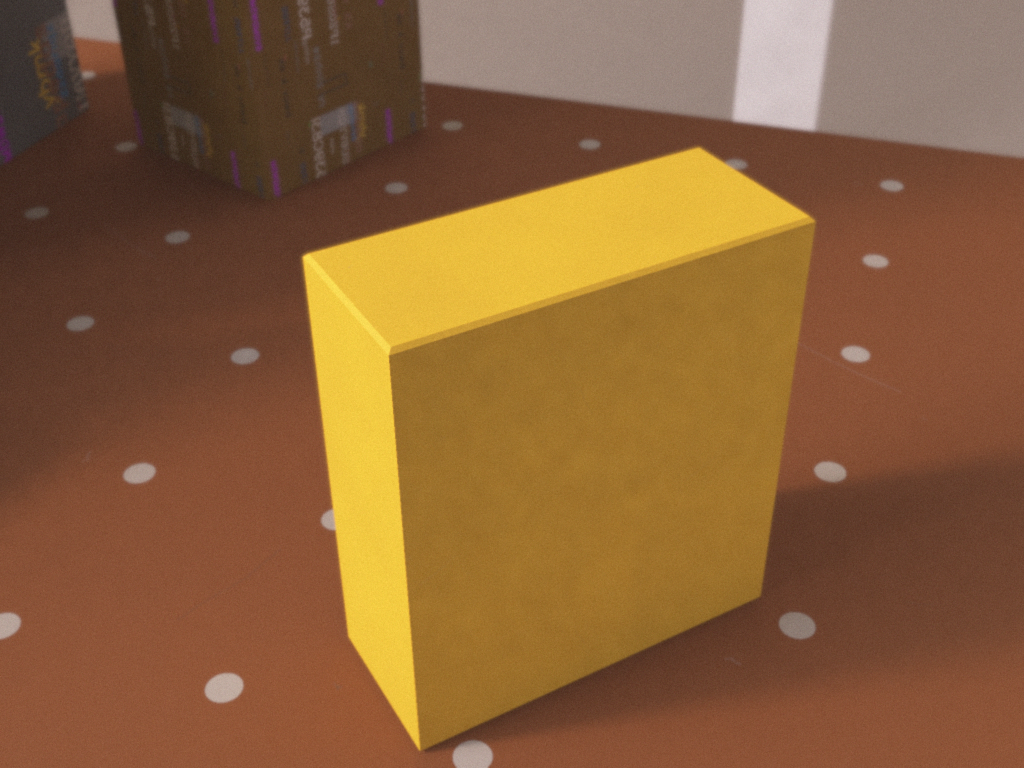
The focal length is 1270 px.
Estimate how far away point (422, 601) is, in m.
0.220
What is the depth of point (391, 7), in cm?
43.5
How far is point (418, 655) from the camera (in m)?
0.227
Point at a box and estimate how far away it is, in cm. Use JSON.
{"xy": [555, 427], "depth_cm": 21.4}
